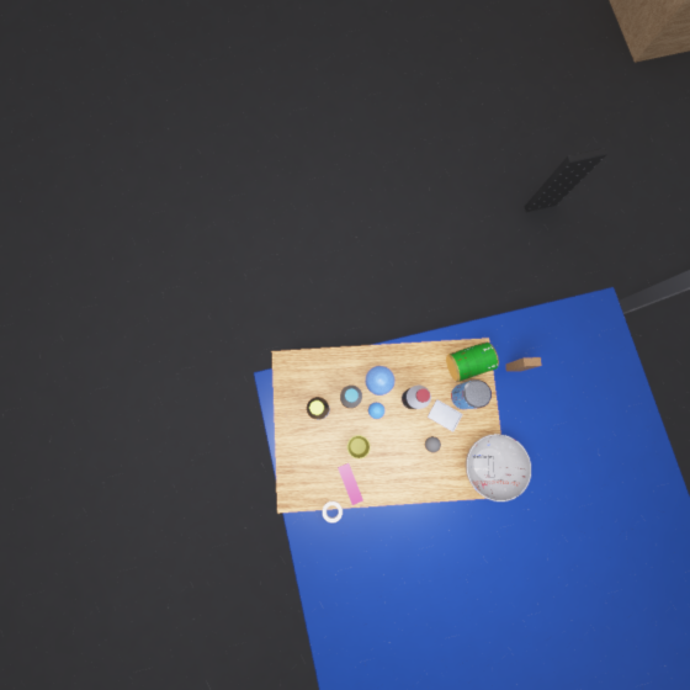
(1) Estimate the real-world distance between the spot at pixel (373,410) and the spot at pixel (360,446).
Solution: 9.9 centimeters
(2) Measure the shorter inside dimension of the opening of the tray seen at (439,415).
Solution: 4.7 centimeters
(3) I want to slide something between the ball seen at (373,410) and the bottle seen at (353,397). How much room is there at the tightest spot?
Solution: 2.4 centimeters
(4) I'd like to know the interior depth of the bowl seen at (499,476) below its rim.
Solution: 6.4 centimeters
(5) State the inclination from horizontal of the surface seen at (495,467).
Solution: 0°
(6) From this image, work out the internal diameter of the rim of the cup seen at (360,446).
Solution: 5.2 centimeters
